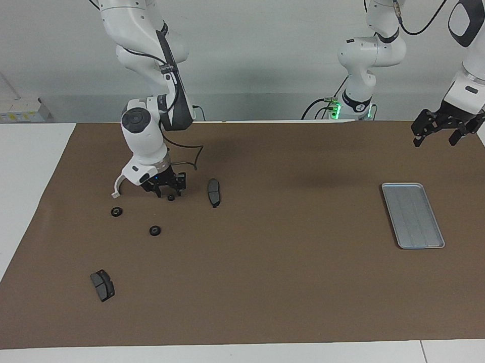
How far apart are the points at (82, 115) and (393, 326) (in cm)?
206.1
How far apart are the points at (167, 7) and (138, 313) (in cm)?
135.8
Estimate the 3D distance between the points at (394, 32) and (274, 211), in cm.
73.5
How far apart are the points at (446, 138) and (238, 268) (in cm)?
94.4
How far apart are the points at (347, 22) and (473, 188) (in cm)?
100.9
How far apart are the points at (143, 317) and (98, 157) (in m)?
0.61
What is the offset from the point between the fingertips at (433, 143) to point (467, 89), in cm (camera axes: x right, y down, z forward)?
-4.0, -7.6, -18.8
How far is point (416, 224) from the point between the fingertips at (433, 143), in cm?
32.3
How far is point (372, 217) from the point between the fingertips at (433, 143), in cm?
32.4
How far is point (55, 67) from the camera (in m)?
1.69
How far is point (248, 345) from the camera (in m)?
0.78
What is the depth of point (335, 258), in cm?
91.5
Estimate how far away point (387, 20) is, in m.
1.02
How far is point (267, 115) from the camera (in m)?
2.05
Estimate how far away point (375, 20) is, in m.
1.03
